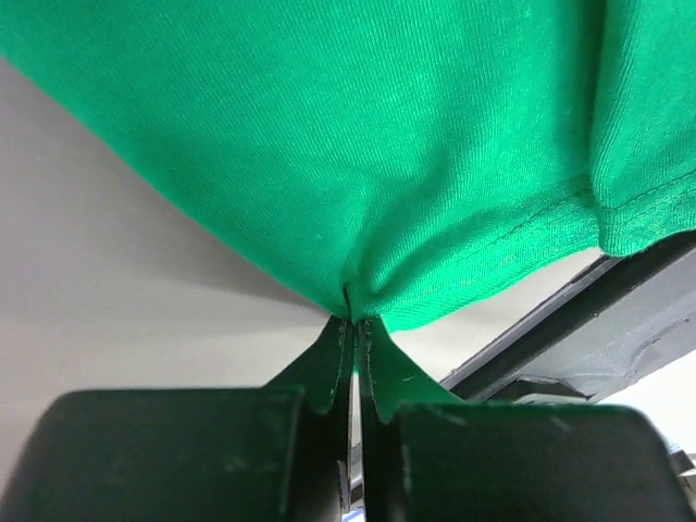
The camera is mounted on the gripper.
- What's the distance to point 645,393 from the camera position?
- Looks like 30.9 centimeters.
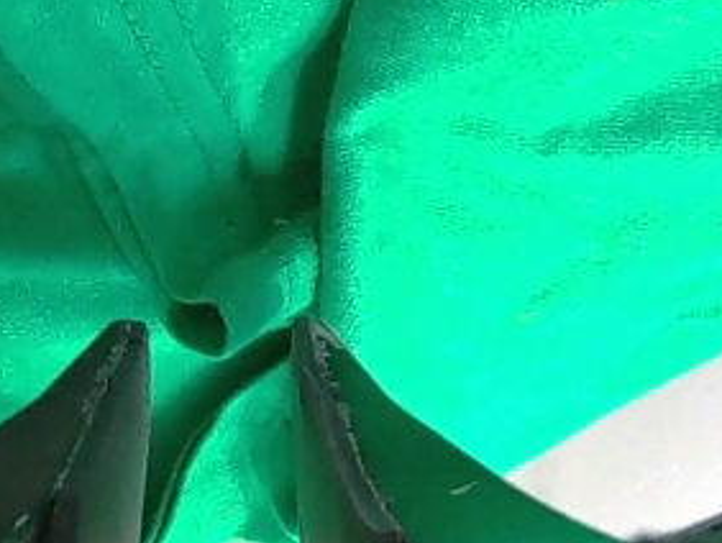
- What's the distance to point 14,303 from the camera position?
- Looks like 16.0 centimeters.
